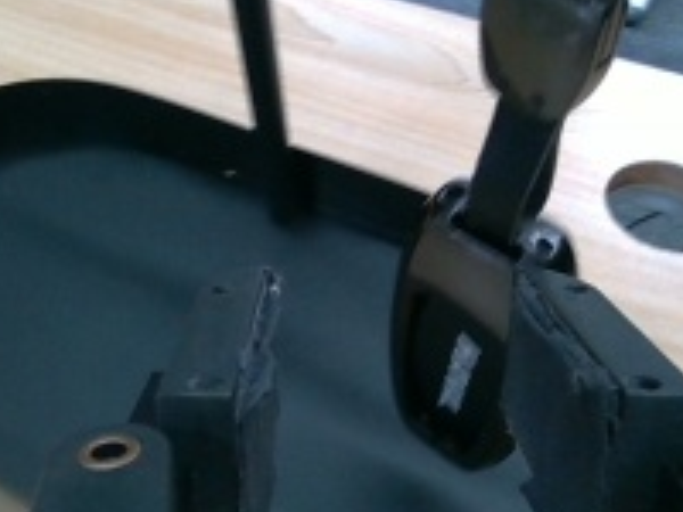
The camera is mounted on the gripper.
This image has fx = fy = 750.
the spot at pixel [87, 114] distance from lens	0.317 metres.
the spot at pixel [291, 240] z distance from camera	0.292 metres.
more distant of the spot at pixel [305, 110] / the spot at pixel [169, 274]	The spot at pixel [305, 110].
